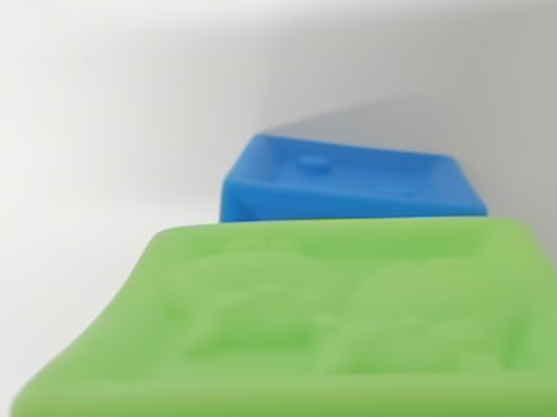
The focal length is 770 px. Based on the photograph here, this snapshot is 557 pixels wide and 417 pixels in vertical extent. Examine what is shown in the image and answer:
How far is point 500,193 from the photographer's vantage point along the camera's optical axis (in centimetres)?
20.1

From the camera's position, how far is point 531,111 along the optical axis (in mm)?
195

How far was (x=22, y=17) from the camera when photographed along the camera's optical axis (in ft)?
0.664

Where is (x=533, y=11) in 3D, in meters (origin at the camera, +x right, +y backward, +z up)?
(0.064, -0.189, 0.049)

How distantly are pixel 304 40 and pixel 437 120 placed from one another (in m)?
0.040

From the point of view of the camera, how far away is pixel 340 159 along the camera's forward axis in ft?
0.611

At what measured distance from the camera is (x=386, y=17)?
0.634 feet

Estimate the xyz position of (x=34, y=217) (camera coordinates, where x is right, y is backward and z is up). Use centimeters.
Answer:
(-6.5, -21.5, -0.3)

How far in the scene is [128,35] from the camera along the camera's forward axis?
0.201 m

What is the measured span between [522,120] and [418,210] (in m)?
0.061

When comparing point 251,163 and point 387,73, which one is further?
point 387,73

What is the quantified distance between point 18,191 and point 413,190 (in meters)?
0.110

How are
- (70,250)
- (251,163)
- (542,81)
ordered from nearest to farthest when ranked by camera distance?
(251,163) → (542,81) → (70,250)

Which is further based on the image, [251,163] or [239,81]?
[239,81]

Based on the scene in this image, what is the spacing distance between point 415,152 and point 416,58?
0.079ft

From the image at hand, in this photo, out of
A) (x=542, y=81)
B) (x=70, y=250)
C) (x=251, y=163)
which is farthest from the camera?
(x=70, y=250)

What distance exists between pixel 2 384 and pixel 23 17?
0.335ft

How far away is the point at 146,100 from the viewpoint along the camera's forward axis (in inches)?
8.04

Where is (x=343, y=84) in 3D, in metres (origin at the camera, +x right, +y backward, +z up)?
(0.017, -0.198, 0.032)

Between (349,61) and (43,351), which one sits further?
(43,351)

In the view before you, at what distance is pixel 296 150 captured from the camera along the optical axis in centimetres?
19.2

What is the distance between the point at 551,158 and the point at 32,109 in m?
0.135

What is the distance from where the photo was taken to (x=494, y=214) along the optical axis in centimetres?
20.3
